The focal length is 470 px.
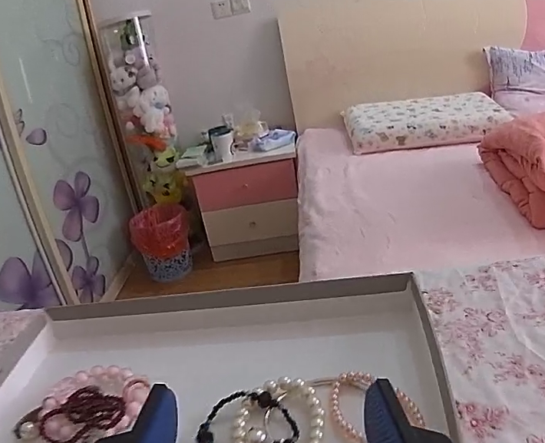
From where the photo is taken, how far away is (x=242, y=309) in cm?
37.0

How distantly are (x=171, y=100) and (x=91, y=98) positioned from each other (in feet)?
1.28

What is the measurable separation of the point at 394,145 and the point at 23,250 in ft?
4.51

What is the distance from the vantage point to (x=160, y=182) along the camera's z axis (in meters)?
2.15

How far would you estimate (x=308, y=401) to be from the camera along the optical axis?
0.904 ft

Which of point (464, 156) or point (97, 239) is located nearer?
point (464, 156)

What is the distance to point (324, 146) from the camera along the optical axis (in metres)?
1.90

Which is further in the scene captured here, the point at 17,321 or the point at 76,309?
the point at 17,321

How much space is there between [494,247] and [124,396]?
0.94 metres

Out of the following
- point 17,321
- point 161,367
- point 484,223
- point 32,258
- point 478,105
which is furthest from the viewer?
point 478,105

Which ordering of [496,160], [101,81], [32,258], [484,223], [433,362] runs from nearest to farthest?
[433,362]
[484,223]
[496,160]
[32,258]
[101,81]

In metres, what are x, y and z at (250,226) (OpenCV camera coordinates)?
(-0.095, 0.023, 2.062)

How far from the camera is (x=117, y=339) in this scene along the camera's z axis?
383 millimetres

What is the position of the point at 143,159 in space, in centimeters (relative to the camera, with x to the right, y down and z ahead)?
(-59.1, -29.5, 212.8)

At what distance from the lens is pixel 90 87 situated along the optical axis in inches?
81.90

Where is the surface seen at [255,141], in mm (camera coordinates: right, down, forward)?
(-75, -350, 2055)

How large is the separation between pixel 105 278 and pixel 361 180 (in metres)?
1.18

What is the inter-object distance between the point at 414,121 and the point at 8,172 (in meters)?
1.48

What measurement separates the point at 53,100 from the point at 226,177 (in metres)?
0.79

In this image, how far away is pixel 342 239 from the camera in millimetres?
1170

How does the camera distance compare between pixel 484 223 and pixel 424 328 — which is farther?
pixel 484 223

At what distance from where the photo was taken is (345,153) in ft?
5.88

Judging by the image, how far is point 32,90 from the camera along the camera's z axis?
62.27 inches
